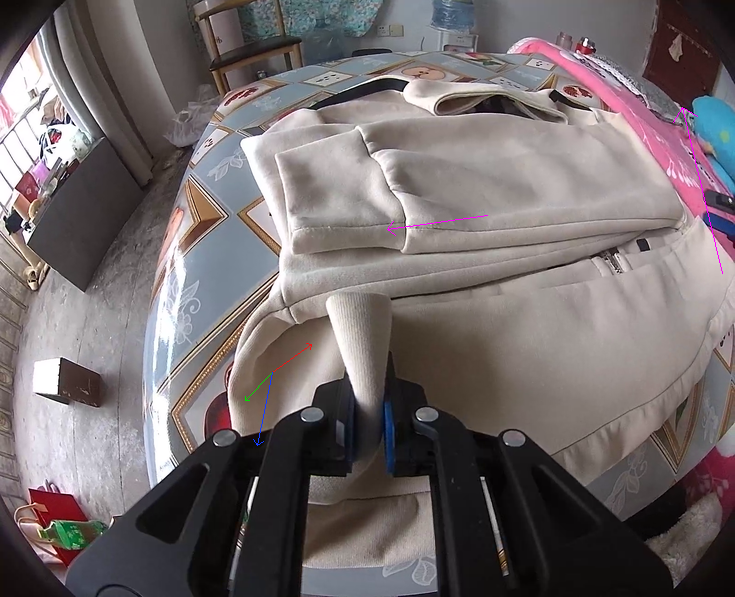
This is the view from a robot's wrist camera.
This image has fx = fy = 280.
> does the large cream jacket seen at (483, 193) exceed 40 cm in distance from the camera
no
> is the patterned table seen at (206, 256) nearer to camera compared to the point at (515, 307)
no
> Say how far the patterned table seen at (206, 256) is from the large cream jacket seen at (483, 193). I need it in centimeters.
approx. 20.2 cm
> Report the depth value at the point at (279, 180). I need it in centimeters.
approx. 18.8 cm
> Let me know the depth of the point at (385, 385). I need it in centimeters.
approx. 9.8 cm
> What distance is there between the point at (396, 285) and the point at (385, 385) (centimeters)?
approx. 5.8 cm
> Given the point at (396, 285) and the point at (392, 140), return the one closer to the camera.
the point at (396, 285)
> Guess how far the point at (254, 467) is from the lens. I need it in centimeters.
approx. 6.5 cm
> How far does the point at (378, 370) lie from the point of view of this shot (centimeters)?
approx. 9.8 cm
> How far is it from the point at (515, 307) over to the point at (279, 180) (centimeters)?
approx. 17.7 cm
